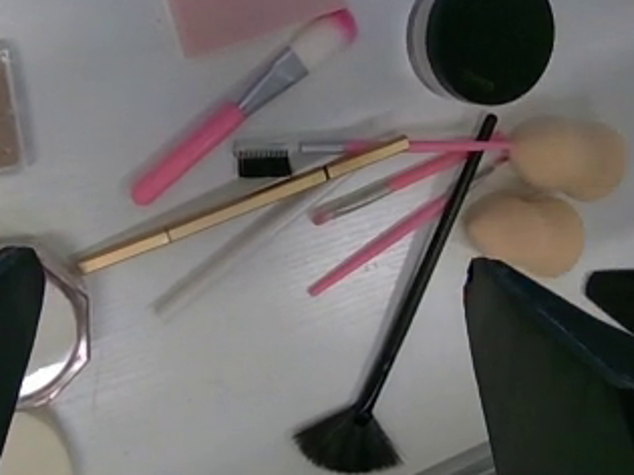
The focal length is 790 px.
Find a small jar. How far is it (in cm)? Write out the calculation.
Location: (484, 33)
Endpoints: (407, 36), (554, 36)
Size in the image = 554 − 407 = 147 px
Physical size ≈ 6.8 cm
Depth = focal length × physical size ÷ size in the image = 790 × 6.8 ÷ 147 = 36.5 cm
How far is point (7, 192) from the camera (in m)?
0.318
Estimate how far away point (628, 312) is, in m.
0.263
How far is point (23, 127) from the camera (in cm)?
31.6
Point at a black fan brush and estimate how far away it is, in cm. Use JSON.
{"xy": [345, 441], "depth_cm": 39.2}
